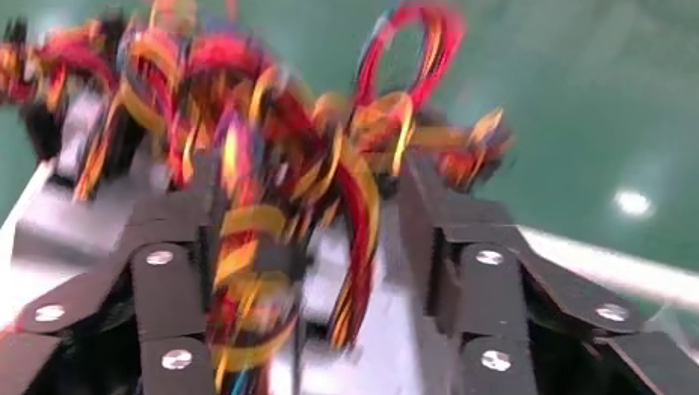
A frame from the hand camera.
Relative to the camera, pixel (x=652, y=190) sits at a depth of 2.53 meters.
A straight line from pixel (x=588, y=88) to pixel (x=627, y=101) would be 0.18 meters long.
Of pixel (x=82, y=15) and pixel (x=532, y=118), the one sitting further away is pixel (x=532, y=118).
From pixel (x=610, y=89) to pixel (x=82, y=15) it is 2.26 meters.
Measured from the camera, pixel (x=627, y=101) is 3.00 meters away.
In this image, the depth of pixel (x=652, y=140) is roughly 2.81 meters.
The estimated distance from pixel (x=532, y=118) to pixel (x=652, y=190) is 0.50 meters.
